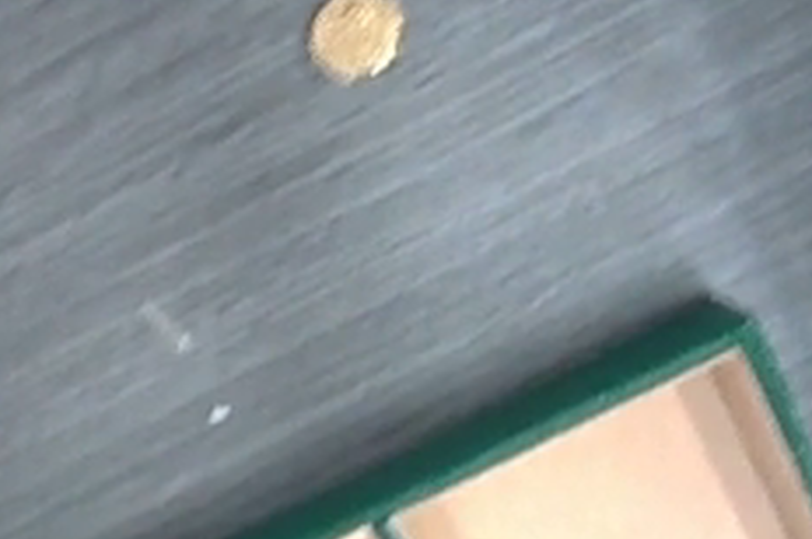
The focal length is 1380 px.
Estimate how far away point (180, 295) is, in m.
0.24
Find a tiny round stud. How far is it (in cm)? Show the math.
Position in the image: (358, 26)
Edge pixels: (327, 1), (391, 66)
Apparent size = sqrt((391 - 327)**2 + (66 - 1)**2) = 91 px
True size ~ 1.5 cm
Depth = focal length * true size / apparent size = 1380 * 1.5 / 91 = 22.7 cm
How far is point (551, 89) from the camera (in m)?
0.23
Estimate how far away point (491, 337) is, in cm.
23.9
